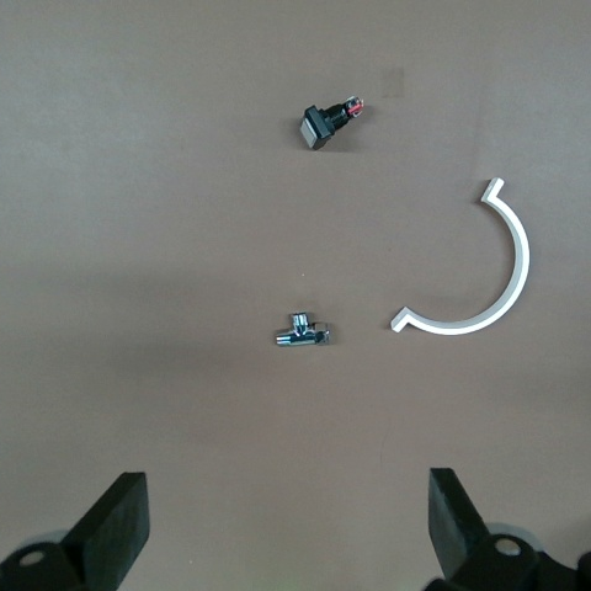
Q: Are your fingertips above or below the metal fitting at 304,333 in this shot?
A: Below.
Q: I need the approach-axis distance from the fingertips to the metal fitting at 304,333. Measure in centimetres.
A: 37.3 cm.
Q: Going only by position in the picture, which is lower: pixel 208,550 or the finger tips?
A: Pixel 208,550.
